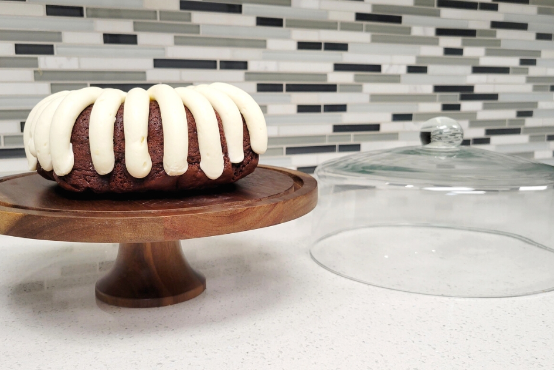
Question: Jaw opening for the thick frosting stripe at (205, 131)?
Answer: approximately 0.019 metres

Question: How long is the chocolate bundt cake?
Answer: approximately 0.201 metres

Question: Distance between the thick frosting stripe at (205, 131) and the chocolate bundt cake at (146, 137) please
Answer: approximately 0.049 metres

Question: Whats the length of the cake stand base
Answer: approximately 0.094 metres

